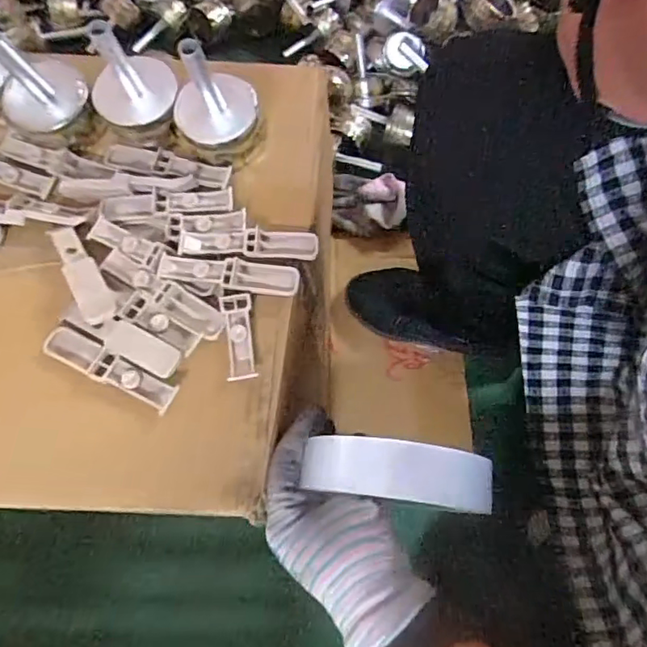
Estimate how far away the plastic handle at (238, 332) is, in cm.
38.3
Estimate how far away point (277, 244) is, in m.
0.404
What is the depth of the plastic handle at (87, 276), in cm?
38.9
